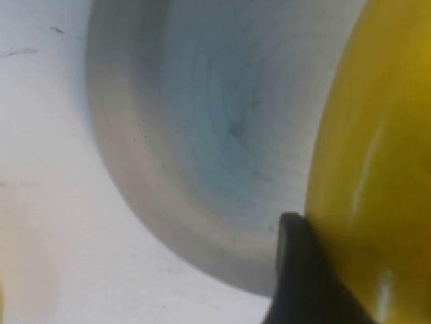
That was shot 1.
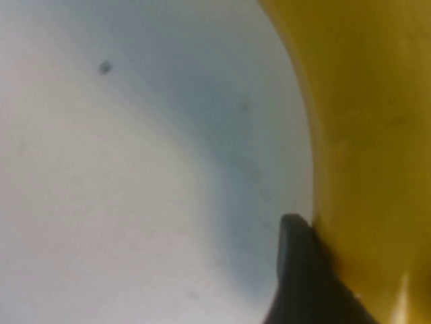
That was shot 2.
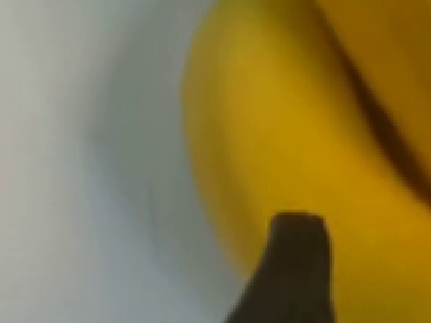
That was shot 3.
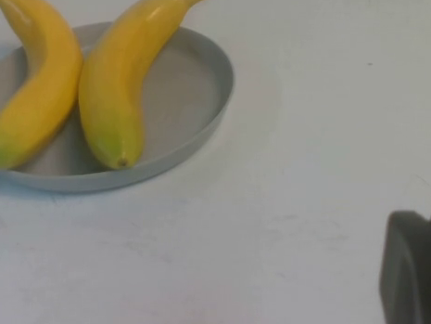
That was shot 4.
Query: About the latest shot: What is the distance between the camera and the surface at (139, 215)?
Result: 0.34 m
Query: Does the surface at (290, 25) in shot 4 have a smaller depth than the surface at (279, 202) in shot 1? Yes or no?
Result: No
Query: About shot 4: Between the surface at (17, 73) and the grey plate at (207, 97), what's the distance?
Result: 0.15 m
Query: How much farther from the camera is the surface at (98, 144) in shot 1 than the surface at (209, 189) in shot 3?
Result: 0.03 m
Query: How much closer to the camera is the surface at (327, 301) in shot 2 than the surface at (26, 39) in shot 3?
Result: 0.13 m
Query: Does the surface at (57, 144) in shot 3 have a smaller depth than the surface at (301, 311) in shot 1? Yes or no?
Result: No
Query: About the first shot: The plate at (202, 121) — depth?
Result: 0.20 m
